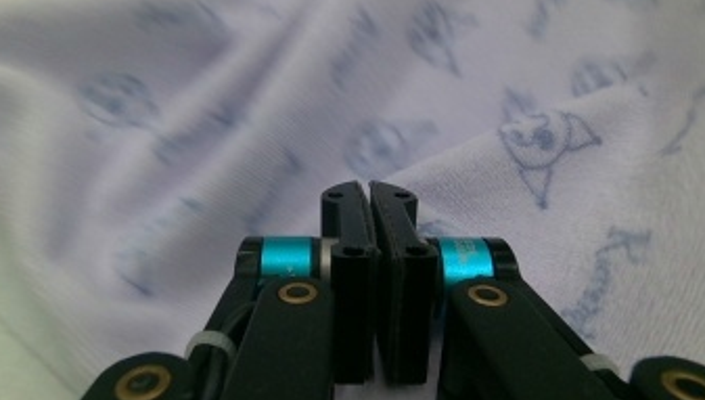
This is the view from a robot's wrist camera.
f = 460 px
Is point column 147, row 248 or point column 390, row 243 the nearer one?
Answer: point column 390, row 243
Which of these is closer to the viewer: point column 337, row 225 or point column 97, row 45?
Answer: point column 337, row 225
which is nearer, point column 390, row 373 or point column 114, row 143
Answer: point column 390, row 373
